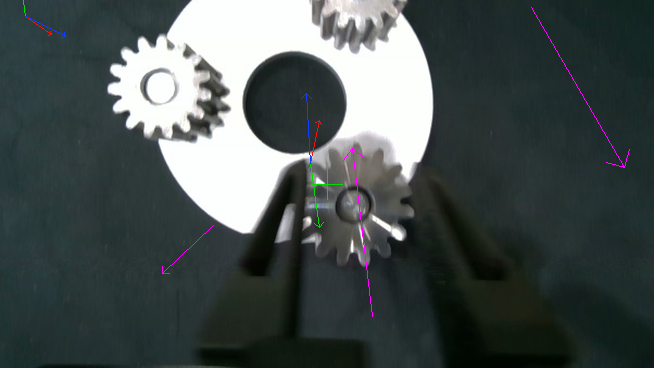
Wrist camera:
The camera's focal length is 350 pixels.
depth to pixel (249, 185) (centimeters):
17.1
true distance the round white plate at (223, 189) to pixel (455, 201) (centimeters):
11.1
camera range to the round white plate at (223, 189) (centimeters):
17.1
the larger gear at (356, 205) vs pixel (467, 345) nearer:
pixel (467, 345)
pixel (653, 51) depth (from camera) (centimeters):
18.6
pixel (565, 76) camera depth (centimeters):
18.4
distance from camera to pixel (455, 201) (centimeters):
10.1
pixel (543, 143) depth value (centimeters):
18.6
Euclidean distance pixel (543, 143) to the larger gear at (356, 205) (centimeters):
12.5
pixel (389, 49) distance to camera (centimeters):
17.2
